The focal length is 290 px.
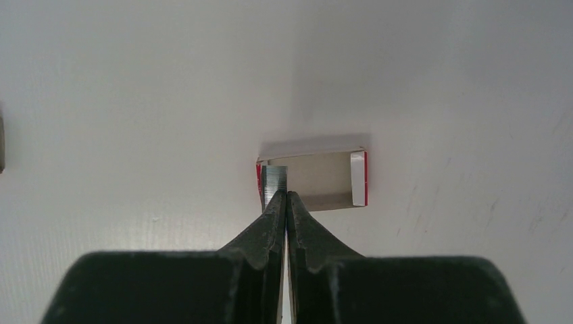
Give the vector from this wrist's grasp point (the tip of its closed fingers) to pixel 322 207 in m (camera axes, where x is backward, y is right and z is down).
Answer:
(-0.045, 0.024, 0.013)

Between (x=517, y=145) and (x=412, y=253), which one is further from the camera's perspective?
(x=412, y=253)

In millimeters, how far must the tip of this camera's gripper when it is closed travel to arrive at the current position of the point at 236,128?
59

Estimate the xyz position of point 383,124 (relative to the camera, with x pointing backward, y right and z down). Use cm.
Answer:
(-17.9, 5.8, -2.3)

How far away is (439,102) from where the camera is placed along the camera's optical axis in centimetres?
17.4

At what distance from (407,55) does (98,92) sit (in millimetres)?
187

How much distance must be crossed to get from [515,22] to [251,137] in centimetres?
16.5

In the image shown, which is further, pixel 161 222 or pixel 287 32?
pixel 161 222

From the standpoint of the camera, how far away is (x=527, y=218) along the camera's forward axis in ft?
0.643

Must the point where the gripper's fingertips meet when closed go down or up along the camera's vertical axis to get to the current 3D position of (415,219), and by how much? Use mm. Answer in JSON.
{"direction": "down", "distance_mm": 22}

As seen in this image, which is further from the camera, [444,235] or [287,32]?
[444,235]

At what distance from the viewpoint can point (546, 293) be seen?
0.215m

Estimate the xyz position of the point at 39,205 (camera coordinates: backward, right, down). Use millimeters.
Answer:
(-203, -177, 31)

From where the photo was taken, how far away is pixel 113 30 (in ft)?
0.549

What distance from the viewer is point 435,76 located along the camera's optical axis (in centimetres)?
17.0

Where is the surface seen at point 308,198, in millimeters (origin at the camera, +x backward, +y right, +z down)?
(-193, 13, 24)

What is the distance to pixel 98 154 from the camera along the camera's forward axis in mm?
190

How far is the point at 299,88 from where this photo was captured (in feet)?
0.571

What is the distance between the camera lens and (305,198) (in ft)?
0.636

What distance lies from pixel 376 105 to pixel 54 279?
0.888ft

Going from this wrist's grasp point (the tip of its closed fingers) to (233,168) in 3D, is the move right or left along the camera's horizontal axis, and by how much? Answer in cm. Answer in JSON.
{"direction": "left", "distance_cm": 3.5}

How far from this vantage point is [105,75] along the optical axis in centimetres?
17.5

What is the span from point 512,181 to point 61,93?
293 millimetres

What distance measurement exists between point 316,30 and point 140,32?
10.2cm
